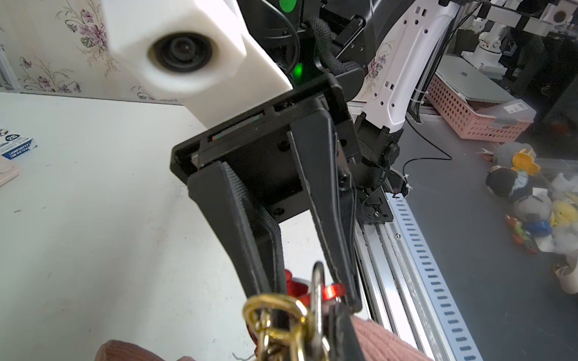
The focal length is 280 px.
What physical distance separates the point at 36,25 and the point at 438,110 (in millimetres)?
1011

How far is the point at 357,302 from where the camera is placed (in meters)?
0.114

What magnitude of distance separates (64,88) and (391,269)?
84.3 centimetres

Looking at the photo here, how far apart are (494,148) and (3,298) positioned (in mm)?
987

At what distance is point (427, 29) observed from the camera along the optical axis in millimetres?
358

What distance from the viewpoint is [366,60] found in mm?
257

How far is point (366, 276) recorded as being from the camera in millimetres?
449

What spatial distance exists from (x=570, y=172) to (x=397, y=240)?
24.06 inches

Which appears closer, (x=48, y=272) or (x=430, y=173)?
(x=48, y=272)

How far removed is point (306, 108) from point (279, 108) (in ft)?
0.059

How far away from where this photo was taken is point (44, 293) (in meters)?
0.394

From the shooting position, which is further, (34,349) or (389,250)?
(389,250)

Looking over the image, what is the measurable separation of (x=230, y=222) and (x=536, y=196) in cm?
63.9

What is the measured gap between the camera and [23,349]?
13.96 inches

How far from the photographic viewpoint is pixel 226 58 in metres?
0.110

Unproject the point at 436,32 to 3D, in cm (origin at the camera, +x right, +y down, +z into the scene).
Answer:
(20.5, -19.2, 35.6)

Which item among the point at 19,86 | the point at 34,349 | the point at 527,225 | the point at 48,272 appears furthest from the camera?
the point at 19,86

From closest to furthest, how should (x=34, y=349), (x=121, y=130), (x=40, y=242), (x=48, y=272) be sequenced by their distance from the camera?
(x=34, y=349) → (x=48, y=272) → (x=40, y=242) → (x=121, y=130)

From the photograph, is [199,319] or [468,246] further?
[468,246]

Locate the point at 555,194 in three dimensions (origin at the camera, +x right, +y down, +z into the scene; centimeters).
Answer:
(58.3, 2.9, 55.4)

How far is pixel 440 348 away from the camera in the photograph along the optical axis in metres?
0.380

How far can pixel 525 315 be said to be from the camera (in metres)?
0.417

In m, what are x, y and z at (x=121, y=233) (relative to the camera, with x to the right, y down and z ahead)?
(-0.238, 0.069, 0.457)
